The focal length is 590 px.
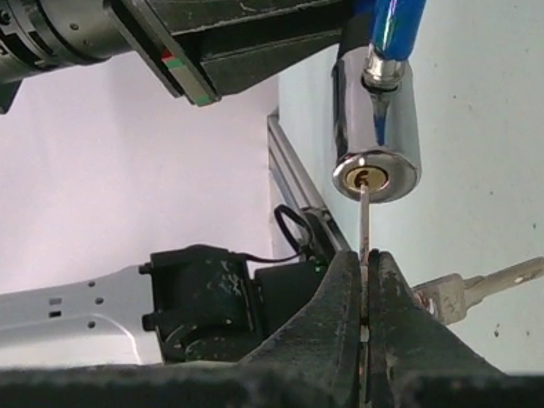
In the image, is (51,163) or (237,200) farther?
(237,200)

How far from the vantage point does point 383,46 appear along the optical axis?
0.448 feet

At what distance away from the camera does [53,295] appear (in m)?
0.454

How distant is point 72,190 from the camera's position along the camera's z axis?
75.4 cm

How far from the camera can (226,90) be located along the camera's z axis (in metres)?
0.240

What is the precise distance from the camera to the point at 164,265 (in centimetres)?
47.2

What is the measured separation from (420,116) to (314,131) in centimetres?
22.9

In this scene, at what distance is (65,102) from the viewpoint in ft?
2.292

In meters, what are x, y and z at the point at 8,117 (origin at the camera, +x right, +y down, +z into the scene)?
(-0.281, -0.094, 0.695)

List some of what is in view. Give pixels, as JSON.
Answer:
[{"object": "thin key", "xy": [365, 226]}]

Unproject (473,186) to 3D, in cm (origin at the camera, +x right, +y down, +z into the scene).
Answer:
(9.0, -0.8, 25.5)

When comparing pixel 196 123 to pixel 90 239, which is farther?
pixel 90 239

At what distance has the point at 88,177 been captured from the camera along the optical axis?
0.748m

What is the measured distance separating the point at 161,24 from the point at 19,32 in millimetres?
71

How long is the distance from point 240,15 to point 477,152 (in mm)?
116

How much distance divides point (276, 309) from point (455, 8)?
286 mm

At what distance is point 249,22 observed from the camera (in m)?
0.214

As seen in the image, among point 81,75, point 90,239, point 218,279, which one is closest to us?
point 218,279
